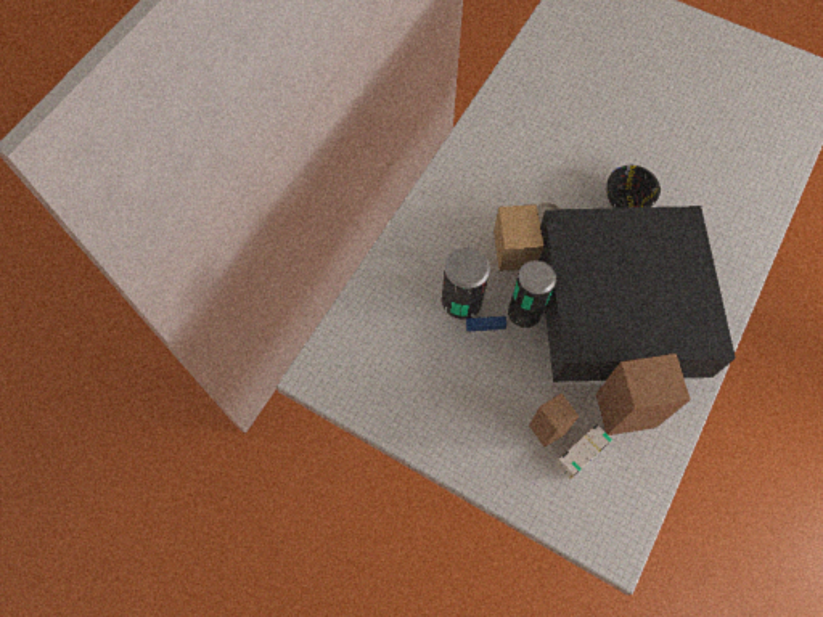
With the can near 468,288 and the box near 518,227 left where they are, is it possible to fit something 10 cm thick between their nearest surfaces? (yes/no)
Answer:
no
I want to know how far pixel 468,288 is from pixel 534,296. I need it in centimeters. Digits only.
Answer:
9
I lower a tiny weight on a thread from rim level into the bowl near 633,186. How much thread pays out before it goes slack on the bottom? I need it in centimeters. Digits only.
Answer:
4
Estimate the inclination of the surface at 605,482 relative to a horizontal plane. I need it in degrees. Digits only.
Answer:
0
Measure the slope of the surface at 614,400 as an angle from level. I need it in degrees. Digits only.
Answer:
90
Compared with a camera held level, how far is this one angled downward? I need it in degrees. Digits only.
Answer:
66
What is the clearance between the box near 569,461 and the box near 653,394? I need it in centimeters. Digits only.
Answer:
1
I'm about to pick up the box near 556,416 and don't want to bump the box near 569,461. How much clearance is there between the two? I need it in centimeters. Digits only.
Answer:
2
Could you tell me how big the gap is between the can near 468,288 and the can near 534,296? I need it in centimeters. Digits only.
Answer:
4
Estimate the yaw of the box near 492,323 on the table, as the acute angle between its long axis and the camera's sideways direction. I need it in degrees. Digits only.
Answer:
4
